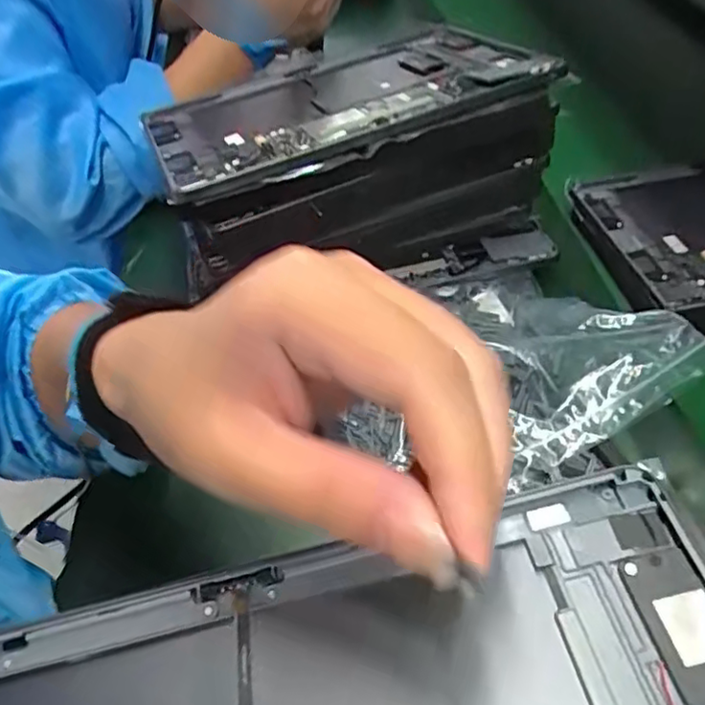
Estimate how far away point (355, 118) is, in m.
0.402
